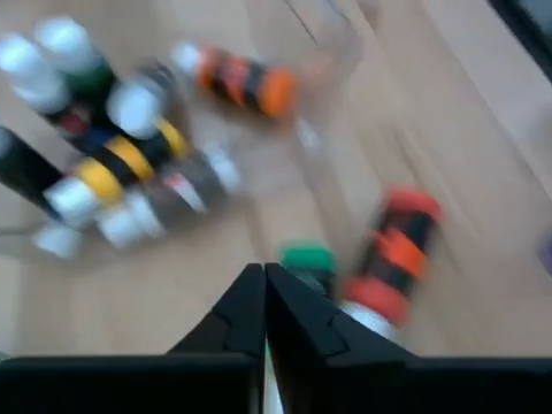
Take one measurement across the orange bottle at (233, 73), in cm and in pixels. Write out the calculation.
Actual size ≈ 3.4 cm
Opposite edges: (225, 99), (240, 56)
Apparent size = √((240 - 225)² + (99 - 56)²) = 46 px
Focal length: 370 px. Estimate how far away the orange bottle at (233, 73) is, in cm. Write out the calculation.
Distance = focal length · actual size / apparent size = 370 · 3.4 / 46 = 27.3 cm
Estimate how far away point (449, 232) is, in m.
0.237
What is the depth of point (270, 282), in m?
0.091
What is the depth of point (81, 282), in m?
0.279
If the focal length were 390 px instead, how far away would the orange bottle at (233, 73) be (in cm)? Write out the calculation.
Distance = focal length · actual size / apparent size = 390 · 3.4 / 46 = 28.8 cm
